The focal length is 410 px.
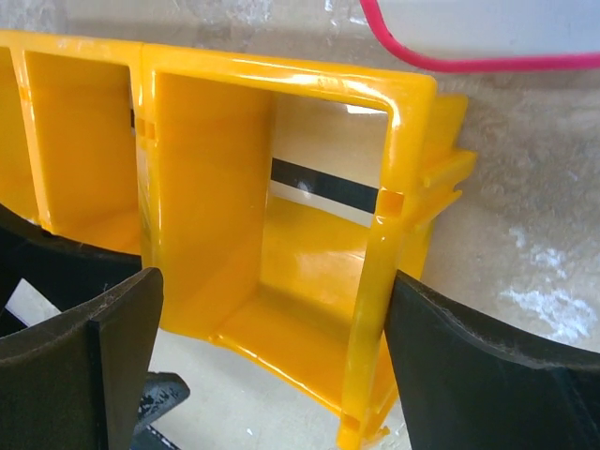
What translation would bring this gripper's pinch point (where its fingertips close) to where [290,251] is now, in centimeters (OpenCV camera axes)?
(0.5, -0.2, 9.7)

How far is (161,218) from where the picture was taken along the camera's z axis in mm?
187

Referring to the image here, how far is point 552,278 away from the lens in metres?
0.172

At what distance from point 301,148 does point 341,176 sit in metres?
0.028

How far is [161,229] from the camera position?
18.9 centimetres

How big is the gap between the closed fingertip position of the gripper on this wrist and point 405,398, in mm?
61

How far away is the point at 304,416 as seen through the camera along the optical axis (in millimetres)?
287

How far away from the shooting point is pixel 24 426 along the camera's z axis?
0.064 meters

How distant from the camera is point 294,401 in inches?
11.36

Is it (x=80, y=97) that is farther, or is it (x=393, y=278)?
(x=80, y=97)

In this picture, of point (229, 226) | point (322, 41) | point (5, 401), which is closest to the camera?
point (5, 401)

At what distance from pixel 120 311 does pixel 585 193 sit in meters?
0.166

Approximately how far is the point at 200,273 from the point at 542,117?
17.1 cm

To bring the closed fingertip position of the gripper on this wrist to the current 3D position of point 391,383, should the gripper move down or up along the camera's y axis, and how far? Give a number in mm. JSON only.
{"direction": "down", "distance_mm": 49}

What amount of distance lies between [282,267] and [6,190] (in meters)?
0.259

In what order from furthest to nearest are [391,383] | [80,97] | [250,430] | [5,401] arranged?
[250,430] → [80,97] → [391,383] → [5,401]

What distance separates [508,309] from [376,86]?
128 millimetres

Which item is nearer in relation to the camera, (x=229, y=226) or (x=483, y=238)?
(x=483, y=238)

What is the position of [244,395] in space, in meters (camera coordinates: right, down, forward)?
(-0.045, 0.137, 0.323)

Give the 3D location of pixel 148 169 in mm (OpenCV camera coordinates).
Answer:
(-67, -25, 177)

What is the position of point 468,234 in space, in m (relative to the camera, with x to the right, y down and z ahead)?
(0.075, 0.005, 0.187)

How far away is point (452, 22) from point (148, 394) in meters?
0.192

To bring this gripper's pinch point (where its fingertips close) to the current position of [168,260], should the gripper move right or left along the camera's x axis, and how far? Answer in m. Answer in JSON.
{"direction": "left", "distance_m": 0.054}

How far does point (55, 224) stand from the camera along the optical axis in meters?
0.263

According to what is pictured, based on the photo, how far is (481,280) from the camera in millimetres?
189

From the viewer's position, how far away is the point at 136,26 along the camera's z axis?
0.276 meters
